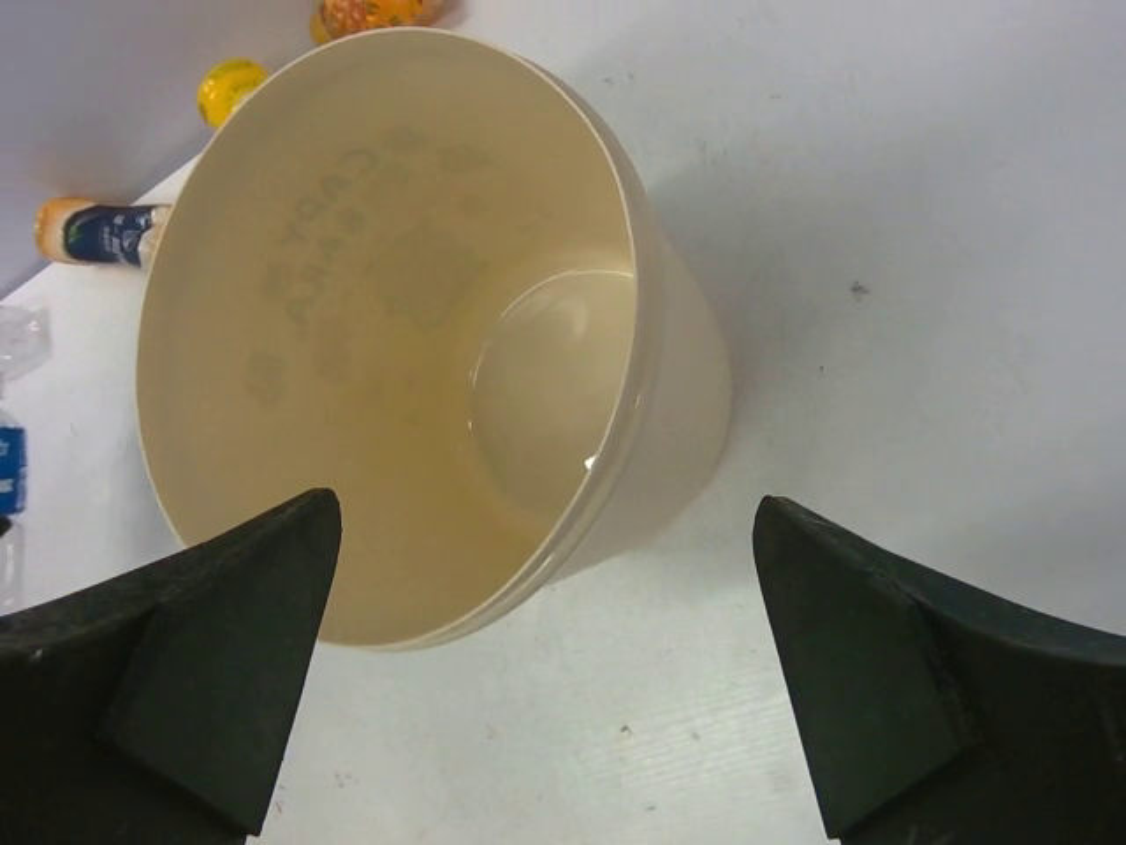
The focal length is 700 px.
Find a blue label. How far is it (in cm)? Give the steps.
Position in the image: (99, 233)
Opposite edges: (104, 263), (110, 207)
Size in the image = √((110 − 104)² + (263 − 207)²) = 56 px
Actual size ≈ 5.1 cm
Distance from the camera = focal length × actual size / size in the image = 700 × 5.1 / 56 = 63.7 cm
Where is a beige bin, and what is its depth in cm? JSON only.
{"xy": [424, 307], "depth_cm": 42.3}
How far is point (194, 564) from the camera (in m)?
0.099
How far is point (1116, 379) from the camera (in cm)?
35.2
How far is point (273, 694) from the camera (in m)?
0.115
